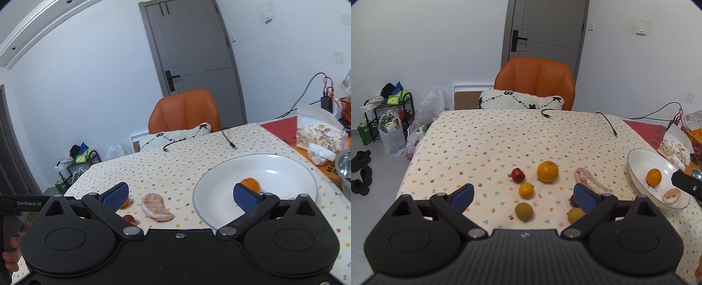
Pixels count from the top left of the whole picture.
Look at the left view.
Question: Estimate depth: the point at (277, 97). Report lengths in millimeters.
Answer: 1082 millimeters.

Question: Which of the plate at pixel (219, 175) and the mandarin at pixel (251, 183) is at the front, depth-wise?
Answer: The mandarin.

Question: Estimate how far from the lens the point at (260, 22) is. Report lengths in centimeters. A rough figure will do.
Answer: 87 centimeters.

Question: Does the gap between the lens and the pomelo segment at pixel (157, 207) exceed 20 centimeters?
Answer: Yes.

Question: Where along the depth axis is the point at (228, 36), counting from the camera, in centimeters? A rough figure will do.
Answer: 152 centimeters.

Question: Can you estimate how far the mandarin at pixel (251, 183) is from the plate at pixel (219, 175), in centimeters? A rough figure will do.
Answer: 8 centimeters.

